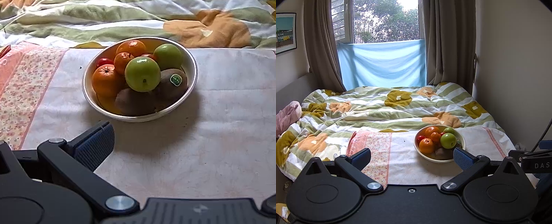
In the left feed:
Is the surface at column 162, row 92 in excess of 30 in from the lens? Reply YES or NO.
NO
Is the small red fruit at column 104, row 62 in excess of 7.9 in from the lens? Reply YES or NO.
YES
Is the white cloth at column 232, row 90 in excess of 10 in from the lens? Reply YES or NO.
YES
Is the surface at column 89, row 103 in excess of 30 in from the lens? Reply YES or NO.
NO
